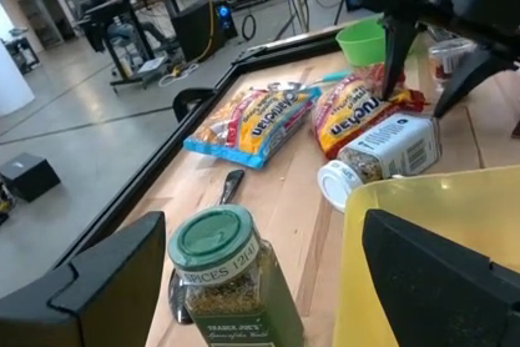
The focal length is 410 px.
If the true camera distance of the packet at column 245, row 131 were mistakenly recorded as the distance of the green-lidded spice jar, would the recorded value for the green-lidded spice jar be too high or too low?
Too high

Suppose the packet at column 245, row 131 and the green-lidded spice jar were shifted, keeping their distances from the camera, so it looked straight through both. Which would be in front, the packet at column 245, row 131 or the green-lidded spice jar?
The green-lidded spice jar

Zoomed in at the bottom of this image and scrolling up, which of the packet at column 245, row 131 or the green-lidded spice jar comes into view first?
The green-lidded spice jar

